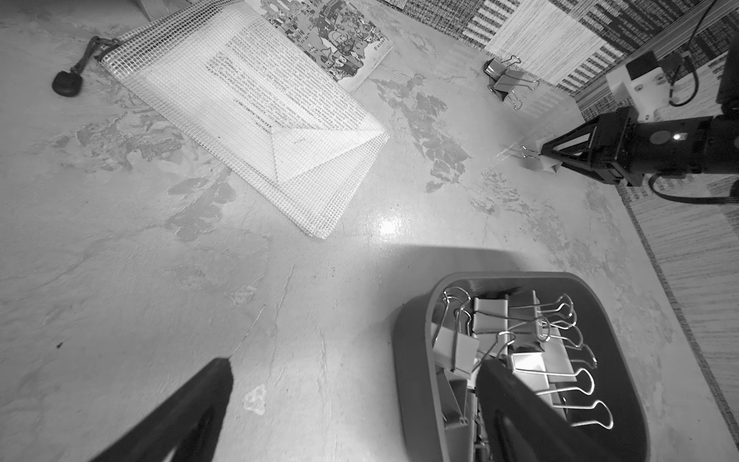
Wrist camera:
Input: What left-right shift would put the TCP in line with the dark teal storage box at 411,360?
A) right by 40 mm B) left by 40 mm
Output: A) right by 40 mm
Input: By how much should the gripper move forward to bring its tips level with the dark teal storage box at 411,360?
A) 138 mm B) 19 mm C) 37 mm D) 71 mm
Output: D) 71 mm
